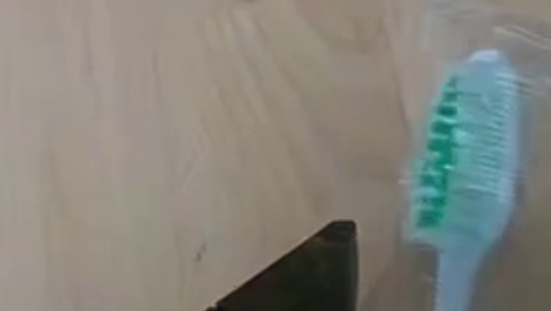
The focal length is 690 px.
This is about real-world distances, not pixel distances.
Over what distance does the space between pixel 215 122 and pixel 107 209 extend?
0.027 m

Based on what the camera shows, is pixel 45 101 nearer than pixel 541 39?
No

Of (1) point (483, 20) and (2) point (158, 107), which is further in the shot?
(2) point (158, 107)

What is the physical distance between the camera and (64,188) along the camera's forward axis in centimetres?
14.4

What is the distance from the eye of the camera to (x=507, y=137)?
10.6 centimetres

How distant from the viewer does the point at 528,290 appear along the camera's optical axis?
0.104 meters

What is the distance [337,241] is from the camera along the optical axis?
95 mm

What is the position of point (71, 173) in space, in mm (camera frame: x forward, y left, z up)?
(144, 38, -3)

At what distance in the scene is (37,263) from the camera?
5.70 inches

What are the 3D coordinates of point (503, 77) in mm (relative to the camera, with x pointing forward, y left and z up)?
(108, -37, 13)

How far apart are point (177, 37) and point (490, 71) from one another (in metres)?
0.061

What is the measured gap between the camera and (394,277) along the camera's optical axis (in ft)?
0.373

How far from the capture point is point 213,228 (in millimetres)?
129

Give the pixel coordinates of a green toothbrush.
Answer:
(449, 203)

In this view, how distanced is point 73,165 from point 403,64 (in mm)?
68

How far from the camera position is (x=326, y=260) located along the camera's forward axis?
0.287 feet

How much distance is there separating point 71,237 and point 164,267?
2.1 cm

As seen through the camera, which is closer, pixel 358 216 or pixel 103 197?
pixel 358 216
